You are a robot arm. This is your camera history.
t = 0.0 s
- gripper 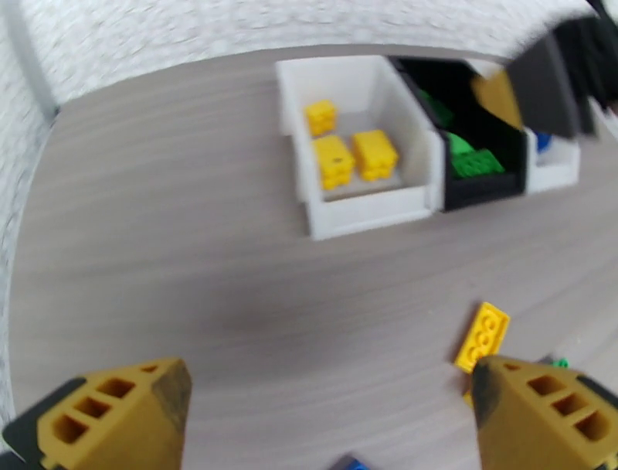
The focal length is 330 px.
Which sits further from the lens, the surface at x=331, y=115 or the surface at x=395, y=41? The surface at x=395, y=41 is the farther one.
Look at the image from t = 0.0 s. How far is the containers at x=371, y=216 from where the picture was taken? It's roughly 26.7 cm from the lens.
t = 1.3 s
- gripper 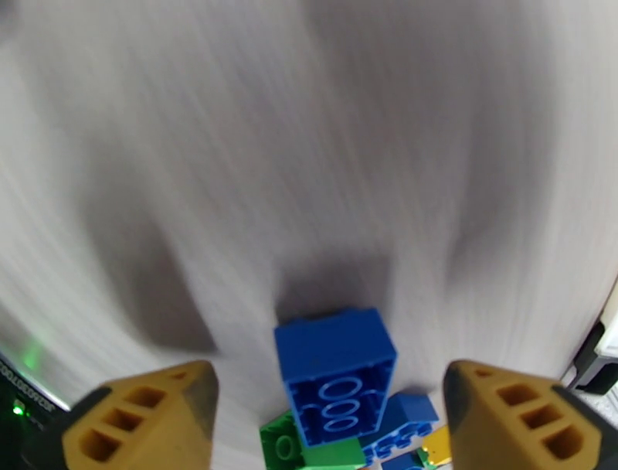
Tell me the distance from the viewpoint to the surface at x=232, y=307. About 8.9 cm.
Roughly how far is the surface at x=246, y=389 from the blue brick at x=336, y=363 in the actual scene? I'd say 5.9 cm.
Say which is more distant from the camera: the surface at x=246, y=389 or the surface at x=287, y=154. The surface at x=246, y=389 is further.
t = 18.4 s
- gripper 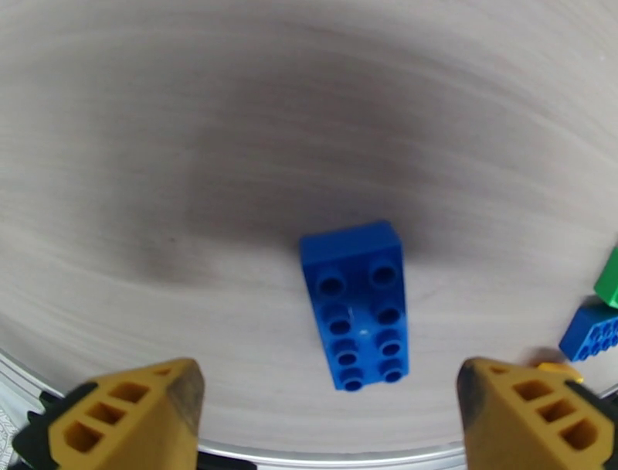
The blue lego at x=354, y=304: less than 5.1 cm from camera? no
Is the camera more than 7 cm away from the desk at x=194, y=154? yes
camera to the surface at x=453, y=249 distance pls Close to 12.1 cm.
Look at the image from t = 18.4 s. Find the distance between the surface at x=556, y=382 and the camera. 6.1 cm from the camera.
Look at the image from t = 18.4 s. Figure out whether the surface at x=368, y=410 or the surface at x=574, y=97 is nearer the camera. The surface at x=574, y=97 is closest.
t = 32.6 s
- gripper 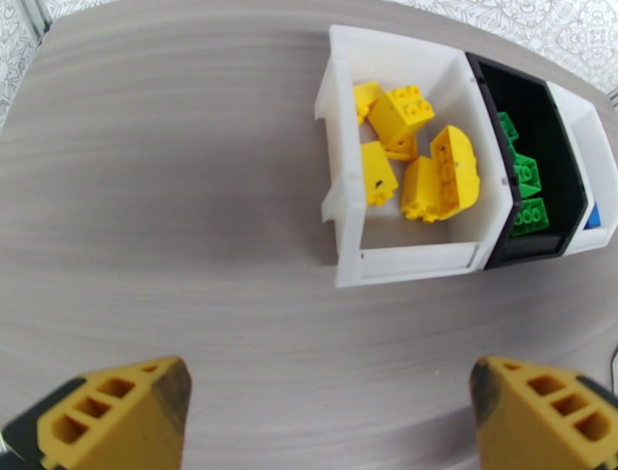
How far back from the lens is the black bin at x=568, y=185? Around 24.1 cm.
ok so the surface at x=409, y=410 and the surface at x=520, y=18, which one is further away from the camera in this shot It would be the surface at x=520, y=18.
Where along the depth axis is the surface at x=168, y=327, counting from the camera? The depth is 20.6 cm.
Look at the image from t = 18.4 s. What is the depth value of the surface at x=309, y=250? Looks like 10.6 cm.
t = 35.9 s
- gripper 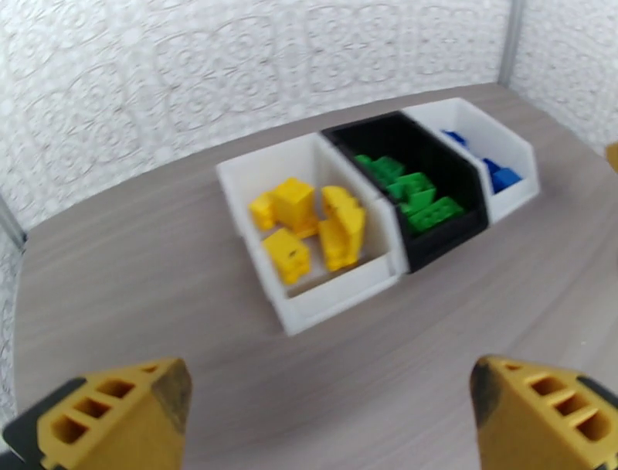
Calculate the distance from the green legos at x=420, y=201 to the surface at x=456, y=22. I'd say 52.0 cm.
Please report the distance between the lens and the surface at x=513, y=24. It's about 59.6 cm away.
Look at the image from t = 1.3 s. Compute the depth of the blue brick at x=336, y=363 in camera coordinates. Estimated at 7.8 cm.
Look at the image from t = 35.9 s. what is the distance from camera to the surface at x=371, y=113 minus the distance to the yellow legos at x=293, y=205 I'd say 23.3 cm.
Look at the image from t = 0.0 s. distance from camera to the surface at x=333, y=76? Approximately 32.6 cm.
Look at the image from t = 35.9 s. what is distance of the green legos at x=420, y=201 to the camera The depth is 34.0 cm.
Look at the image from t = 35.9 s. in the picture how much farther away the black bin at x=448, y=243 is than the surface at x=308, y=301 Around 4.5 cm, I think.
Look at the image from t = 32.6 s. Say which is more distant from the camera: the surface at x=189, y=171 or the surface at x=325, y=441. It would be the surface at x=189, y=171.
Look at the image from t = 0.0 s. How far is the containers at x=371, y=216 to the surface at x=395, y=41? Around 41.9 cm.
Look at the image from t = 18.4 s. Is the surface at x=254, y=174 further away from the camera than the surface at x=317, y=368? no
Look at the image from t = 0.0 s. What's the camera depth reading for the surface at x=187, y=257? Depth: 27.5 cm.
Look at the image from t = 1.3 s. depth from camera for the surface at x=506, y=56 Somewhere near 6.7 cm.
